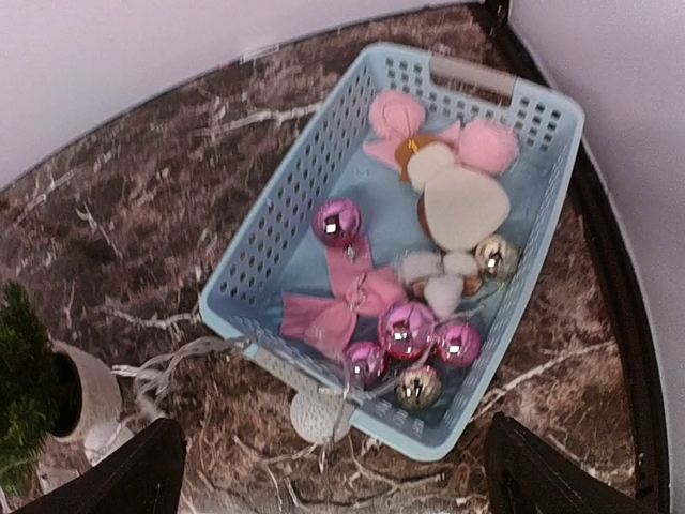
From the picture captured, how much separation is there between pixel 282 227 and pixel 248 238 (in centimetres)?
4.2

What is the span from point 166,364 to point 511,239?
0.366 metres

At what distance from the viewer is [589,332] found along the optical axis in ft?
0.864

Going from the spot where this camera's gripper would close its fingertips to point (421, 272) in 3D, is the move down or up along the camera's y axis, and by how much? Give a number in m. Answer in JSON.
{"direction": "up", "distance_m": 0.040}

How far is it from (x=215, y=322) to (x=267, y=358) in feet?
0.171

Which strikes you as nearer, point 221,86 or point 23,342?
point 23,342

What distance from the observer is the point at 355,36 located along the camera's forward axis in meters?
0.453

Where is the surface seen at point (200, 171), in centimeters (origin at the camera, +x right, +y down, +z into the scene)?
(-16.6, -10.8, 43.4)

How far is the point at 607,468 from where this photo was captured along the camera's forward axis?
0.217m

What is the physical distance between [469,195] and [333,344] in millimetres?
176

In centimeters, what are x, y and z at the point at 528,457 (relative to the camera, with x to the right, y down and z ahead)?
(4.8, 4.9, 7.1)

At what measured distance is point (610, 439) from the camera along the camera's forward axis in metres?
0.226

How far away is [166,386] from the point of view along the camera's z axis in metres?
0.348

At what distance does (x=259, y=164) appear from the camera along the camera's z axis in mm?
412

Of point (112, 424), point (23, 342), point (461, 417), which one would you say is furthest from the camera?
point (112, 424)

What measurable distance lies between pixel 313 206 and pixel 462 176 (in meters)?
0.143

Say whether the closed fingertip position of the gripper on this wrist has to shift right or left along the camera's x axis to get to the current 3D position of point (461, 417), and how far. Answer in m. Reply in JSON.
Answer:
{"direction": "right", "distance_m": 0.078}

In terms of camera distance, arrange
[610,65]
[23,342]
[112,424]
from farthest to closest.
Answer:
[112,424] → [610,65] → [23,342]

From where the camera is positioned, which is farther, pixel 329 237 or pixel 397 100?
pixel 397 100

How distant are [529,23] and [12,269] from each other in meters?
0.943

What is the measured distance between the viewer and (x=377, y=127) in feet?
1.160

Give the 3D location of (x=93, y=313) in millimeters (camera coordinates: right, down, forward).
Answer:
(-315, 73, 410)

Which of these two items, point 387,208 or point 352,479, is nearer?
point 352,479

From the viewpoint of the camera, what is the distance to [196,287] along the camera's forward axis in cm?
37.8

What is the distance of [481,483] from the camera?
0.247 m

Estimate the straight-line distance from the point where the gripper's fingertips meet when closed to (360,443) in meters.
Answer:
0.220

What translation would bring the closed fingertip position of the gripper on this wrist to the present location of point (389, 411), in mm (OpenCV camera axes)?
(41, 59, 154)
